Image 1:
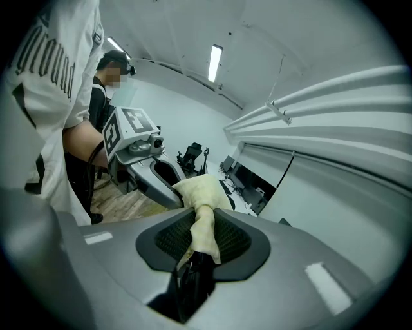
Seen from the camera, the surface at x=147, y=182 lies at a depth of 0.12 m.
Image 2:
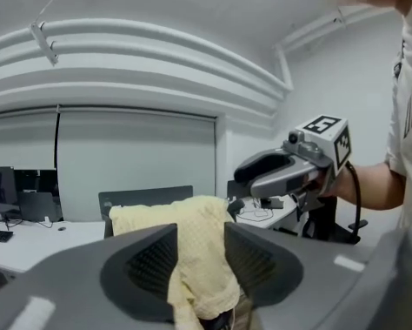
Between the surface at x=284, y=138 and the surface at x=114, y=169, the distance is 2.18 m.
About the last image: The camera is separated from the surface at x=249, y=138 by 1.67 m.
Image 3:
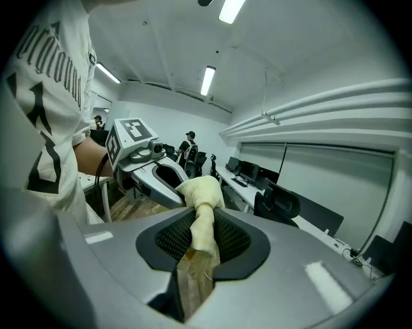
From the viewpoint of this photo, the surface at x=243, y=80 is 1.98 m away.
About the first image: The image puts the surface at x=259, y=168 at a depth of 1.80 m.
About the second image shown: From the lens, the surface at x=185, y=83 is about 1.12 m away.
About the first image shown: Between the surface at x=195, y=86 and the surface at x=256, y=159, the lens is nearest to the surface at x=256, y=159.
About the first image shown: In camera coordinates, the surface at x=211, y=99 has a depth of 3.15 m.
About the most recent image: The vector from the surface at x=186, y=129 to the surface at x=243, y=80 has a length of 2.46 m.
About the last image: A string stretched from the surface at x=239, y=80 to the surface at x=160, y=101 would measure 2.90 m.
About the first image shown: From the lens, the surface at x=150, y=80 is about 2.71 m away.
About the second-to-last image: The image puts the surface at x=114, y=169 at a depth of 1.08 m.
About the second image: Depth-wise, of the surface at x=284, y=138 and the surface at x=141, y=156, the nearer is the surface at x=141, y=156.
